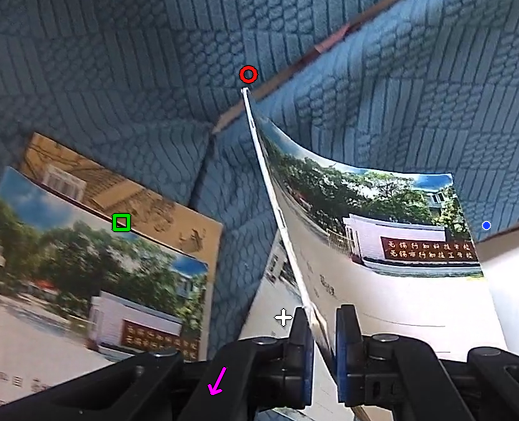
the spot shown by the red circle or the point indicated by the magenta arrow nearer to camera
The point indicated by the magenta arrow.
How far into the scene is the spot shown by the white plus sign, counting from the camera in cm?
45.0 centimeters.
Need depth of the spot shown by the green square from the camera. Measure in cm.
35.6 centimeters.
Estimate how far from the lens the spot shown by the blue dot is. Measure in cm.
55.2 centimeters.
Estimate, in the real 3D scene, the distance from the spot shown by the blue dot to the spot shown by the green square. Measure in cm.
44.7 centimeters.
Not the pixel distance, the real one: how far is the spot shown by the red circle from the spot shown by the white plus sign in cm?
23.5 centimeters.
